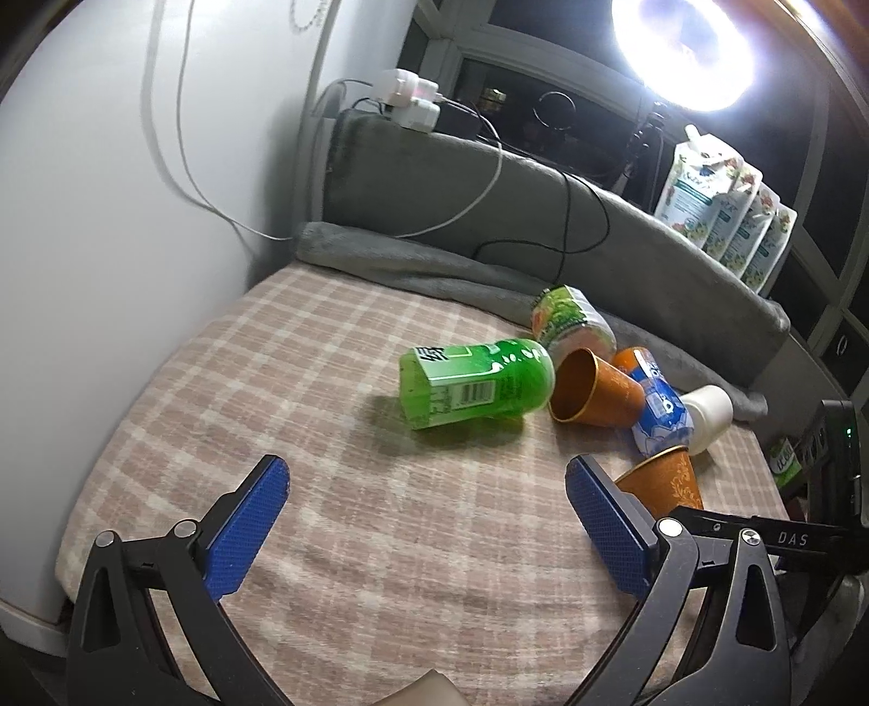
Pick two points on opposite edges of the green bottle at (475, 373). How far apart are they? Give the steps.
Real size ≈ 5.4 cm
Edges: (471, 345), (481, 416)
Size in pixels = √((481 - 471)² + (416 - 345)²) = 72 px
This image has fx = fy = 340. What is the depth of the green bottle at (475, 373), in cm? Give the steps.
Distance = focal length · real size / size in pixels = 340 · 5.4 / 72 = 25.5 cm
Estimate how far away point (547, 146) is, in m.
0.954
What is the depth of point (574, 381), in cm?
31.5
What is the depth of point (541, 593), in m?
0.172
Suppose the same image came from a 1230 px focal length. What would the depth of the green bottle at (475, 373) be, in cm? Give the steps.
Distance = focal length · real size / size in pixels = 1230 · 5.4 / 72 = 92.2 cm
